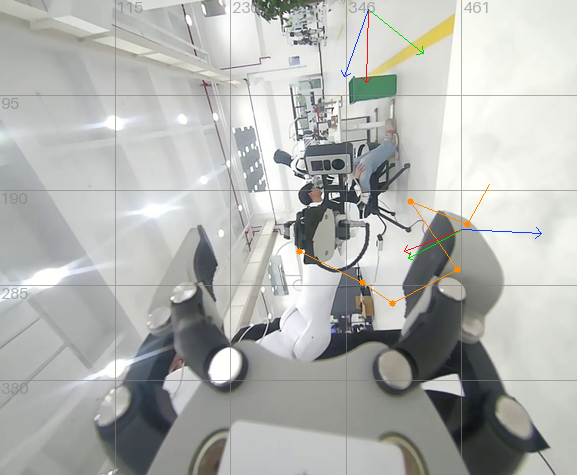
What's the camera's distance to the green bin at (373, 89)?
About 2.06 metres from the camera.

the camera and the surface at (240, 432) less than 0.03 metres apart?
no

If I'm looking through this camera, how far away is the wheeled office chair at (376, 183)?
The camera is 2.28 metres from the wheeled office chair at (376, 183).

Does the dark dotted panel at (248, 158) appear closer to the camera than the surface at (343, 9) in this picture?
no

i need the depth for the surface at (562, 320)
The surface at (562, 320) sits about 0.21 metres away.

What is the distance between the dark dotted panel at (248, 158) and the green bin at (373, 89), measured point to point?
They're about 5.51 metres apart.

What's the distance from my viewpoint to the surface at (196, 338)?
It's roughly 0.08 metres from the lens.

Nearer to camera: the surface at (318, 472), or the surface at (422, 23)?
I'd say the surface at (318, 472).

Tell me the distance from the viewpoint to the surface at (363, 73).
Depth: 3.07 metres.

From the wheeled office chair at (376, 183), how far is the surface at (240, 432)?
Around 2.52 metres.

